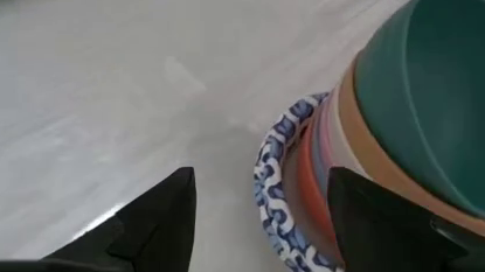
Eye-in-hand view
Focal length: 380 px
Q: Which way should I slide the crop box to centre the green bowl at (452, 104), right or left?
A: Right.
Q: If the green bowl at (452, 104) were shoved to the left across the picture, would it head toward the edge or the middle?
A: The middle.
